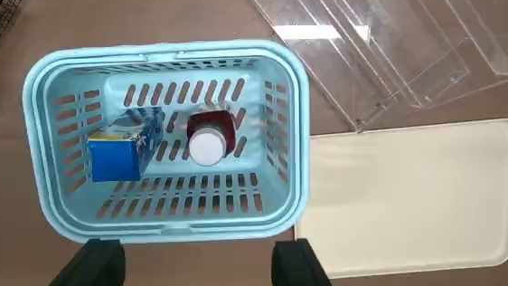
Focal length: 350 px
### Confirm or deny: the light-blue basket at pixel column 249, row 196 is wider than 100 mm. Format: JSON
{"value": true}

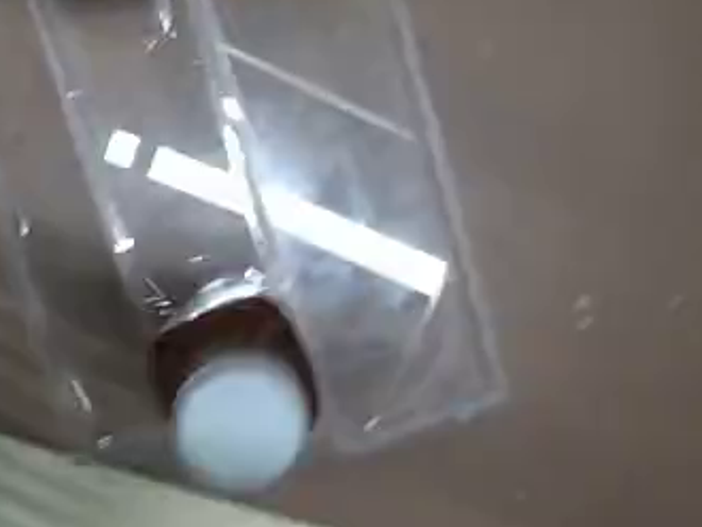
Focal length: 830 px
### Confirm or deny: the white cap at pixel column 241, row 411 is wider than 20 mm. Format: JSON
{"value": true}

